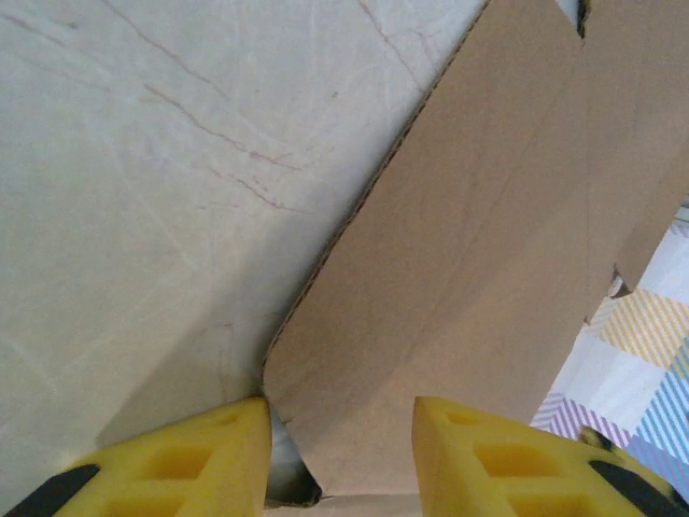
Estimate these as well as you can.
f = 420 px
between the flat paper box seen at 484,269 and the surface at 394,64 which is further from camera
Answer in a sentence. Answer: That's the flat paper box seen at 484,269.
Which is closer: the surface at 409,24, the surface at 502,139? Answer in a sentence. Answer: The surface at 409,24 is closer.
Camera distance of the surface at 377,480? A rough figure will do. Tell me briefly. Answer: Somewhere near 15 cm.
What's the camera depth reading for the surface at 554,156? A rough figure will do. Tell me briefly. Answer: 16 cm or so.
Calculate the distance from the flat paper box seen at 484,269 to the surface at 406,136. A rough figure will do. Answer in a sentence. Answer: They're about 8 cm apart.
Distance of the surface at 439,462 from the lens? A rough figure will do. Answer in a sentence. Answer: Its depth is about 7 cm.
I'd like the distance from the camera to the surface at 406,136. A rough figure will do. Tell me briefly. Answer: Close to 9 cm.
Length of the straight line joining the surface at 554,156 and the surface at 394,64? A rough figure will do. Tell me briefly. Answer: Roughly 10 cm in a straight line.
